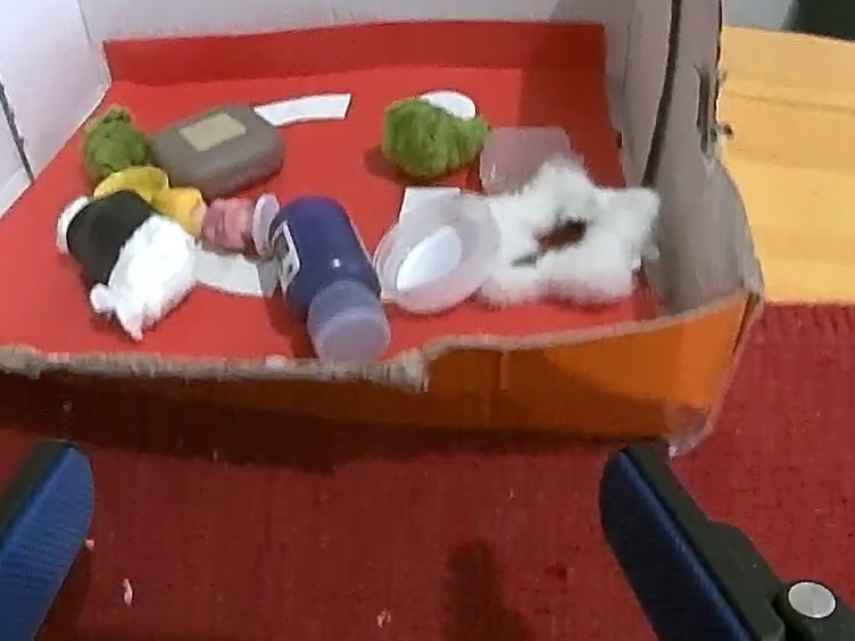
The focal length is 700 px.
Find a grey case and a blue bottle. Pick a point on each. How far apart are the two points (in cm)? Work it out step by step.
Grey case: pixel (220, 155), depth ≈ 26.2 cm
Blue bottle: pixel (331, 268), depth ≈ 19.3 cm
Offset in the image plane ≈ 6.1 cm
Depth offset = 26.2 − 19.3 = 6.9 cm
Total distance = √(offset in the image plane² + depth offset²) = √(6.1² + 6.9²) = 9.2 cm
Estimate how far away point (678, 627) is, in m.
0.076
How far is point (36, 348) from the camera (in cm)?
21.2
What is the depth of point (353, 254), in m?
0.198
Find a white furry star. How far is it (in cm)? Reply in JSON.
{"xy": [575, 246], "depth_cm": 20.0}
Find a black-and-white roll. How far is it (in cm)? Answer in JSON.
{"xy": [126, 251], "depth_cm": 20.9}
